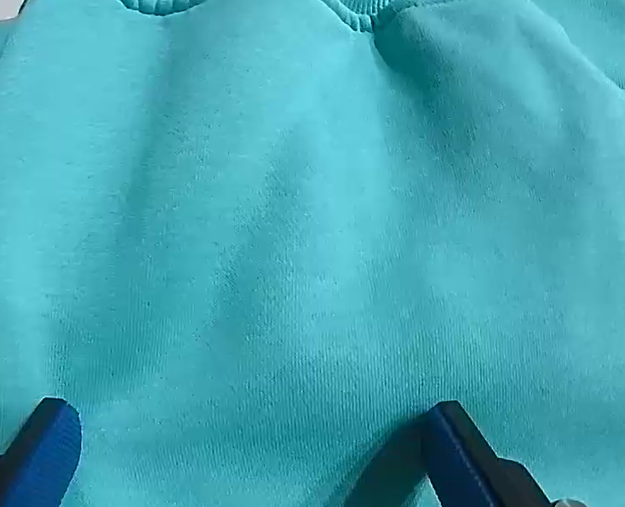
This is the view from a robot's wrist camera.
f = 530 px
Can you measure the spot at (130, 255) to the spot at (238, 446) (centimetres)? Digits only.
5.4

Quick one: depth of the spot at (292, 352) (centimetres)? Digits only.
11.8

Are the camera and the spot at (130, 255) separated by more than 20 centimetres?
no

